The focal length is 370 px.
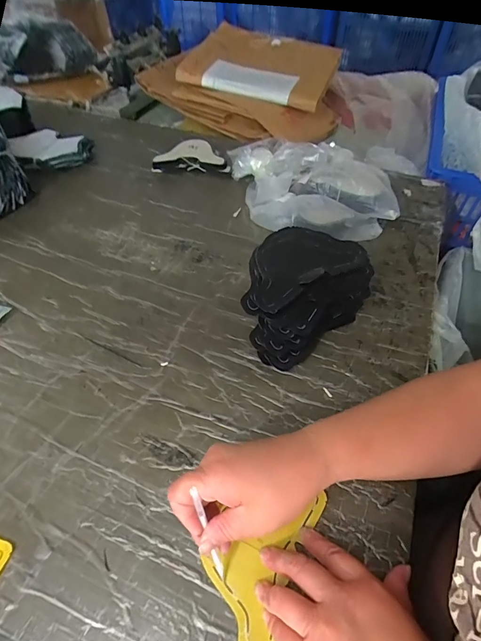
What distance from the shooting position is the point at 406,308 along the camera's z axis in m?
0.49

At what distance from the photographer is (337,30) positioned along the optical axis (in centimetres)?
151.0

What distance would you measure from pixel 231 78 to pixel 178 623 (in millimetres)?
916

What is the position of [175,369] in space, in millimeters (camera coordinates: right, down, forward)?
(-79, 60, 444)

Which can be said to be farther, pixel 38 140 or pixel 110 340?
pixel 38 140

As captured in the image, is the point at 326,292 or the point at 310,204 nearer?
the point at 326,292

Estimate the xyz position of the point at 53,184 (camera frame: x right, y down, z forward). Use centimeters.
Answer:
(-34.9, -25.3, 68.2)

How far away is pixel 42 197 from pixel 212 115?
0.39 meters

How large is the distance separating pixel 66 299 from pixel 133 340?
128 mm

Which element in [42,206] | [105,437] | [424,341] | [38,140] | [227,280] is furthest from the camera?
[38,140]

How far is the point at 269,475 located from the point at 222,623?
14.0 cm

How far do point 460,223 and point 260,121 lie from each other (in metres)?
0.46

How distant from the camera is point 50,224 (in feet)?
2.00

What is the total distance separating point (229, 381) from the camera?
43.4 cm

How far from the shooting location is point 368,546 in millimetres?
326

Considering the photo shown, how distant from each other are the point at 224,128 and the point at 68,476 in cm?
72.2

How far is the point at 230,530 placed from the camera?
0.28 metres

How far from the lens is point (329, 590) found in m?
0.26

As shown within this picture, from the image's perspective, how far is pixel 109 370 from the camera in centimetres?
44.8

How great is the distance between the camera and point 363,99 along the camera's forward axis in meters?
0.88

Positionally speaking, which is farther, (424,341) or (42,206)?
(42,206)

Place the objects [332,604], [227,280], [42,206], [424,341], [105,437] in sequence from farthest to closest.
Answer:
[42,206] > [227,280] > [424,341] > [105,437] > [332,604]

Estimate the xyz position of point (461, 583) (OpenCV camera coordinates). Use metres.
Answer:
(0.142, 0.169, 0.234)
